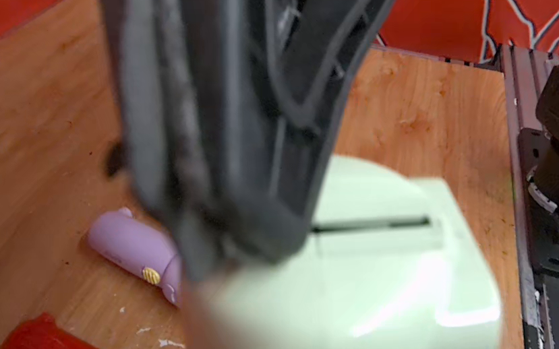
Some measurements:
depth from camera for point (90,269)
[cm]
41.8
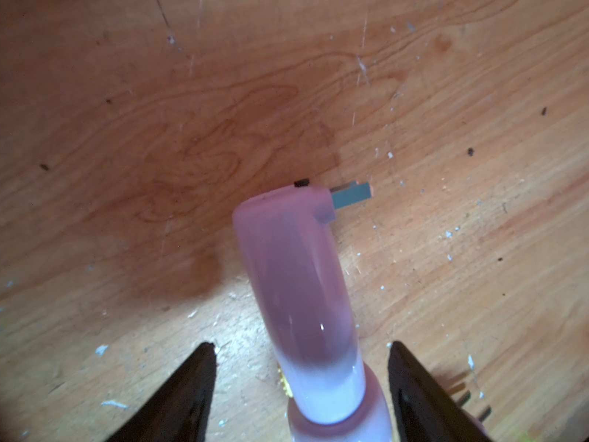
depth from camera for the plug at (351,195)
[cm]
12.3
